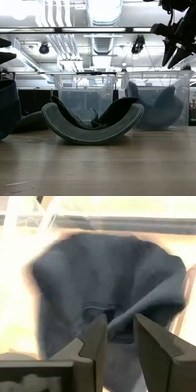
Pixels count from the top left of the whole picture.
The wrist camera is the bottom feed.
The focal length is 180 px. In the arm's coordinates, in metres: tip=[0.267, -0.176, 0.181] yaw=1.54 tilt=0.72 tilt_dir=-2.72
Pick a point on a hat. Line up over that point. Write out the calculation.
Hat: at (107, 289)
Going straight down, the gripper lands at: (155, 336)
Offset right in the picture ≈ -0.048 m
Offset up in the picture ≈ 0.057 m
Picture right, in the arm's axes = (cos(yaw), sin(yaw)) = (cos(1.54), sin(1.54)) = (0.031, 1.000)
Picture up, in the arm's axes = (-sin(yaw), cos(yaw)) = (-1.000, 0.031)
Move = offset right · picture right + offset up · picture up = -0.048 · (0.031, 1.000) + 0.057 · (-1.000, 0.031) = (-0.058, -0.046) m
Goal = tip + move = (0.267, -0.176) + (-0.058, -0.046) = (0.209, -0.222) m
Length of the move = √((-0.058)² + (-0.046)²) = 0.074 m
Lined up already (within 0.02 m)? 0.074 ≥ 0.02, so no
